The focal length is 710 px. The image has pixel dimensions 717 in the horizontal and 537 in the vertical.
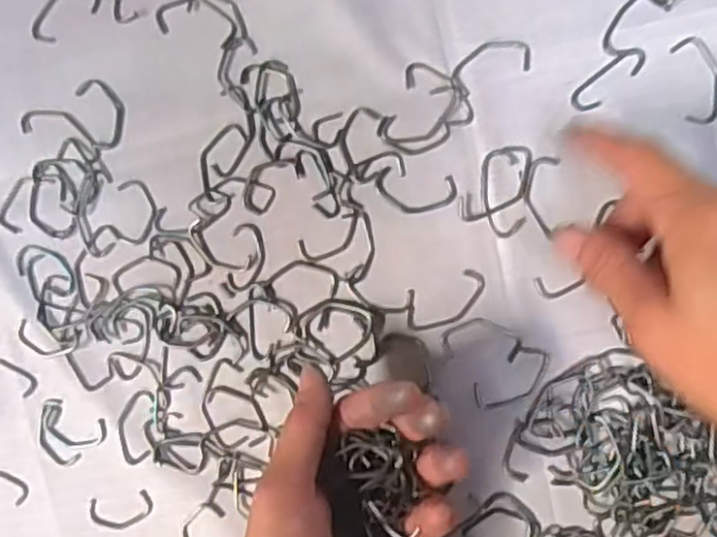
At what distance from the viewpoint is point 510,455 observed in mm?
340

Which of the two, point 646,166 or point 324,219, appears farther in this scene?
point 324,219

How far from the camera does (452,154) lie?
337 mm

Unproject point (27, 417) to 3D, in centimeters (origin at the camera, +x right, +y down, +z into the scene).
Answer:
(-16.9, 7.6, 35.2)

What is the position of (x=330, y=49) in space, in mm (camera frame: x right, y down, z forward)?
(-14, -104, 338)

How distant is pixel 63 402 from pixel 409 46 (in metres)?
0.245

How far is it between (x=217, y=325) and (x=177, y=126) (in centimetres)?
9.9

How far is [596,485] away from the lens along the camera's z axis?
336 millimetres

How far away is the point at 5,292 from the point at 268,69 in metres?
0.173

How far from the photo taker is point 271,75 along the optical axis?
339 millimetres

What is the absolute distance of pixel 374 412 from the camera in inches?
11.17

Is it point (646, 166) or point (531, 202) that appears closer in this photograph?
point (646, 166)

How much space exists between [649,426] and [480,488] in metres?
0.081

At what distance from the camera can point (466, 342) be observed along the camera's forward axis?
341 millimetres

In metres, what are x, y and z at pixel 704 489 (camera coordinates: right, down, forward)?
(0.157, 0.100, 0.334)

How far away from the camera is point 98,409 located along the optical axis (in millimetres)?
349

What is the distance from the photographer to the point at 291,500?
268 mm

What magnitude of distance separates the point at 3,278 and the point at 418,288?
0.208 m

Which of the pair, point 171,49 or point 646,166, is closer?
point 646,166

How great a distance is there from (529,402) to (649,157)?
0.434 ft

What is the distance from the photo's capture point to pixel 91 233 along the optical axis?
346 mm
